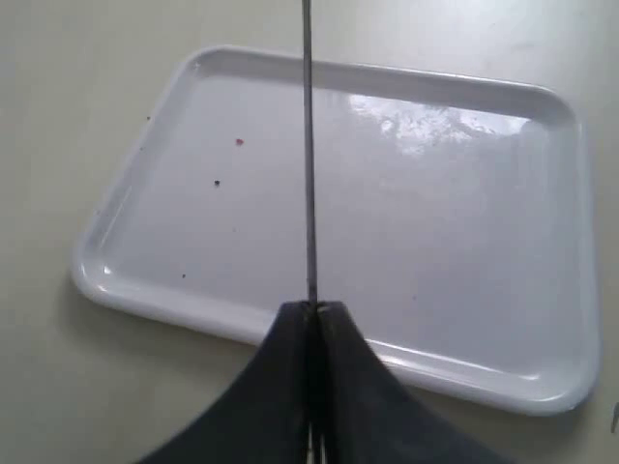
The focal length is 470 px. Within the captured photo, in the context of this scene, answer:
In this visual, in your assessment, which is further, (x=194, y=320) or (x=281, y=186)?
(x=281, y=186)

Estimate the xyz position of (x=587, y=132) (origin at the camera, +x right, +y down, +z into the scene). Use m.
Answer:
(0.160, -0.044, 0.276)

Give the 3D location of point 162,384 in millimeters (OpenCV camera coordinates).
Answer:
(-68, 81, 224)

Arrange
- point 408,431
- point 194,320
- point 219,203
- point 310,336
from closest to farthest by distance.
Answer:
1. point 408,431
2. point 310,336
3. point 194,320
4. point 219,203

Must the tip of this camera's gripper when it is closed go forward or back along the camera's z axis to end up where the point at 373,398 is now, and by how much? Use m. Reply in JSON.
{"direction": "back", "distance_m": 0.045}

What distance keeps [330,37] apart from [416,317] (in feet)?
0.707

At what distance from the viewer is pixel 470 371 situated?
21.6 cm

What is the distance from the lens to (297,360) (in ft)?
0.287

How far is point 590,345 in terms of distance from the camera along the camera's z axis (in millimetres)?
216

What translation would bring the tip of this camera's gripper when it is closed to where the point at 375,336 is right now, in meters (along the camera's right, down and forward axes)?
(0.031, 0.029, 0.109)

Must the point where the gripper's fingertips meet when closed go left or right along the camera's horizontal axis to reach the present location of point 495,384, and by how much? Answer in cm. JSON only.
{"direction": "right", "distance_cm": 8.0}

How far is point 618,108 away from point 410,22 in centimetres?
14.8

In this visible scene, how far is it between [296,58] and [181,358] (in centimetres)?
20.5

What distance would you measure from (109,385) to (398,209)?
0.559 feet

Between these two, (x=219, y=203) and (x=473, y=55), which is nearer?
(x=219, y=203)

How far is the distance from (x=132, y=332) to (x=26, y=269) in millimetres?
75

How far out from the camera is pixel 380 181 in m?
0.276

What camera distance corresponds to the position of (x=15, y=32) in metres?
0.372

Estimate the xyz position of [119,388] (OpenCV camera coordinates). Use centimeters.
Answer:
(-8.8, 8.3, 22.5)

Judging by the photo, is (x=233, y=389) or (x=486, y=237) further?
(x=486, y=237)

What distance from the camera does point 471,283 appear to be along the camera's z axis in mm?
240

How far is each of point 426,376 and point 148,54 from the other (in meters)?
0.286

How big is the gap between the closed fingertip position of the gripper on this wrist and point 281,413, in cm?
4.9

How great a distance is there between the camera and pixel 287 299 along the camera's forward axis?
241mm

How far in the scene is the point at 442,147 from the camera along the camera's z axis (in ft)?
0.939

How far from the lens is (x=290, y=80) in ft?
1.057

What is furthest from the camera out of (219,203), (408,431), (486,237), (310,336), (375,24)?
(375,24)
